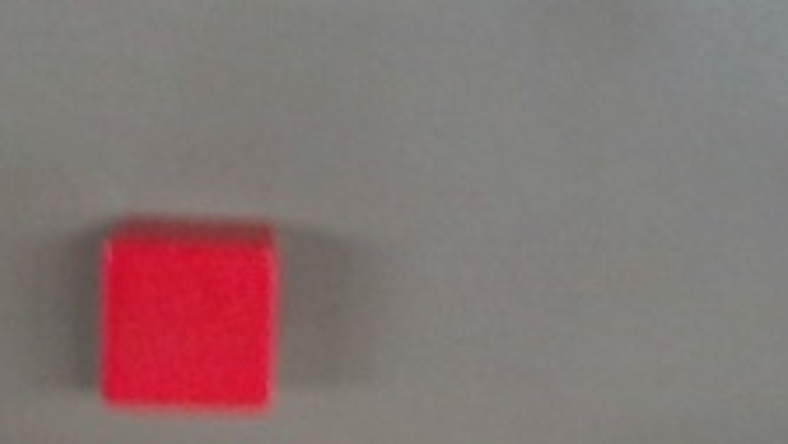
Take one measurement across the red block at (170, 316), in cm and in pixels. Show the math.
Real span ≈ 5.1 cm
Edge pixels: (99, 316), (278, 316)
Apparent span = 278 − 99 = 179 px
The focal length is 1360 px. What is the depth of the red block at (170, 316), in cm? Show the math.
Distance from the camera = focal length × real span / apparent span = 1360 × 5.1 / 179 = 38.7 cm
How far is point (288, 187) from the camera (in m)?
0.418
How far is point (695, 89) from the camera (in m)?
0.411
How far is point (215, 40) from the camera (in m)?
0.405
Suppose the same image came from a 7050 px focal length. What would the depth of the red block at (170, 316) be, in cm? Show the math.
Distance from the camera = focal length × real span / apparent span = 7050 × 5.1 / 179 = 200.9 cm
